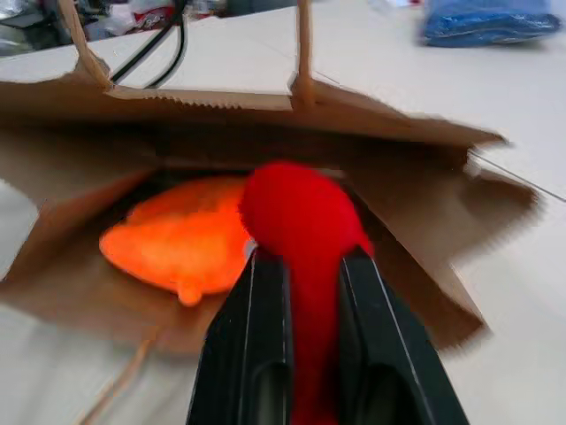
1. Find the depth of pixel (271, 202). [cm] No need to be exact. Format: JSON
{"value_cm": 9}
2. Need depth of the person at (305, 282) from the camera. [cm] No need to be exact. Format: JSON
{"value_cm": null}
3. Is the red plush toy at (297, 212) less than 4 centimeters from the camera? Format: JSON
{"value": false}
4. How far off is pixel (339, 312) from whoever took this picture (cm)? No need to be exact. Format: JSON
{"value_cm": 7}
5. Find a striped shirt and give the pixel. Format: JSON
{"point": null}
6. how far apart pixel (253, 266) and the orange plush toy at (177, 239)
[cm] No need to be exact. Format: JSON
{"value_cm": 12}
